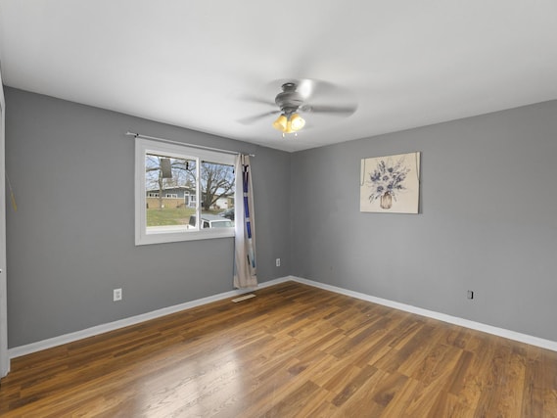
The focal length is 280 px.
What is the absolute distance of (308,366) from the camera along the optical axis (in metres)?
2.30

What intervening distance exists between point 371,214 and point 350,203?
35 cm

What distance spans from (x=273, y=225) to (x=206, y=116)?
2194mm

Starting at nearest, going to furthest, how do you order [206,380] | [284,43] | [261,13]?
1. [261,13]
2. [284,43]
3. [206,380]

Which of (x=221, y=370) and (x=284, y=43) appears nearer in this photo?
(x=284, y=43)

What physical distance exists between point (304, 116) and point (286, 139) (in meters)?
1.10

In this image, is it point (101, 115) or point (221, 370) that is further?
point (101, 115)

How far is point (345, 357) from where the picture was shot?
245 centimetres

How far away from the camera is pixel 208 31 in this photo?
1585 millimetres

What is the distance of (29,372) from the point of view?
2.08 metres

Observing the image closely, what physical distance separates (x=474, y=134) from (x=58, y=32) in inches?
146

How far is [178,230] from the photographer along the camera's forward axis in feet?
11.2

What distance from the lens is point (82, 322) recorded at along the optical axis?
2646 millimetres

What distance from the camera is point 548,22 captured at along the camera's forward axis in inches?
61.1

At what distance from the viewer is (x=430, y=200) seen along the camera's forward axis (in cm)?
340

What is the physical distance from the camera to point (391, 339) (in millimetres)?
2819

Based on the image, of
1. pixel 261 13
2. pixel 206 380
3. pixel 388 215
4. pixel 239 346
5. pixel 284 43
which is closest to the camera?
pixel 261 13

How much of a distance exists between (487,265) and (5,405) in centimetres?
422

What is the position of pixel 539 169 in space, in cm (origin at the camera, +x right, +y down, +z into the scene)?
(246, -37, 274)

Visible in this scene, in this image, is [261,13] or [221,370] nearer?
[261,13]

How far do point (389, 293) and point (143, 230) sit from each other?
3.18 metres

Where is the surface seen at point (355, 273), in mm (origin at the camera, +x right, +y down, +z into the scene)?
(1112, 937, 4086)

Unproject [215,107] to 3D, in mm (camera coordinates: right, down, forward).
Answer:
(-625, -1009, 2736)
